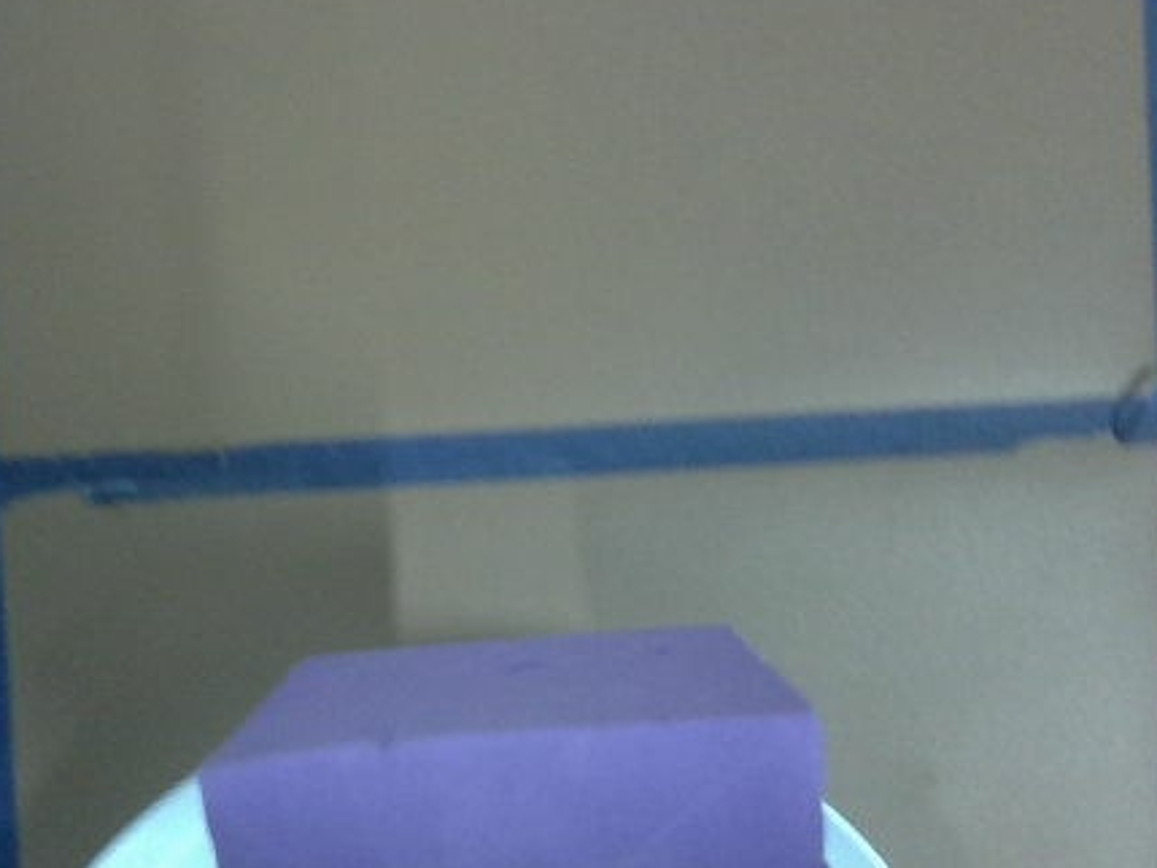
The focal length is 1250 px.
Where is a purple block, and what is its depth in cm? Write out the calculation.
Location: (516, 863)
Endpoints: (219, 857), (821, 857)
Apparent size = 821 - 219 = 602 px
Real size ≈ 6.1 cm
Distance = focal length × real size / apparent size = 1250 × 6.1 / 602 = 12.7 cm
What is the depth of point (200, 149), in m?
0.239
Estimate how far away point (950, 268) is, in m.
0.249
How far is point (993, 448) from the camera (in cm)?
25.0
